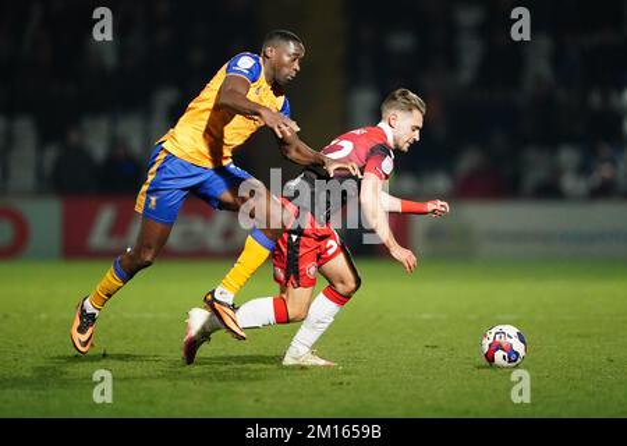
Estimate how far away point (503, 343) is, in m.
16.20
